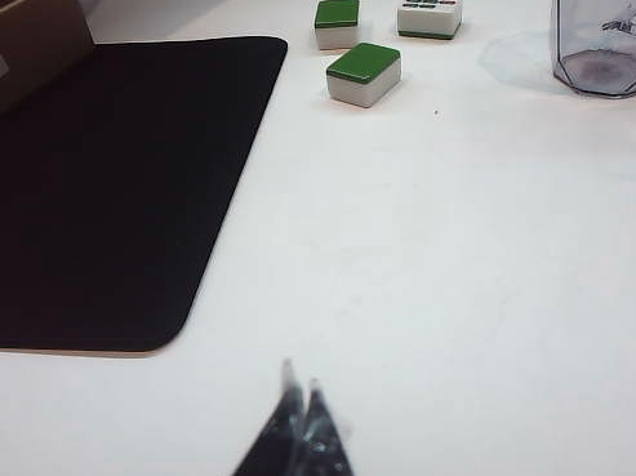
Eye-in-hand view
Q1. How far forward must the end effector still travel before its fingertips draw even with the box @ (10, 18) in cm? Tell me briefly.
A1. Still 32.2 cm.

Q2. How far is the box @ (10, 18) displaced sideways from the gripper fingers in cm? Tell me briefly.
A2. About 23.0 cm left, I think.

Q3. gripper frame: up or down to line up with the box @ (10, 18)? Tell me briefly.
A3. Shift down.

